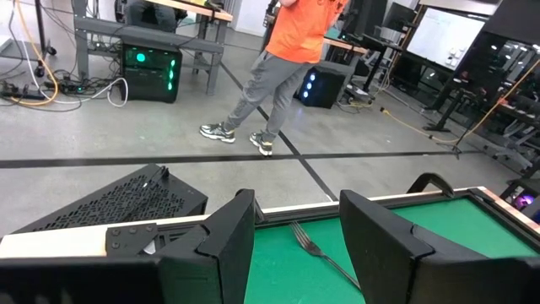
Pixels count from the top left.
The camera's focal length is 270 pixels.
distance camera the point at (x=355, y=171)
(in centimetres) It's roughly 246.9 centimetres from the lens.
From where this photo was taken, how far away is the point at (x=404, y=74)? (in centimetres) Approximately 548.0 centimetres.
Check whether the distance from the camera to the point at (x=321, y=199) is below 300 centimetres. Yes
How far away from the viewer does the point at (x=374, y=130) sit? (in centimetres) Looks like 345.1 centimetres.
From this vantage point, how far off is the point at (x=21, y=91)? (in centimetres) Its depth is about 204.2 centimetres.
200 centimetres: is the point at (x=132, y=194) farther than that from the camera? No
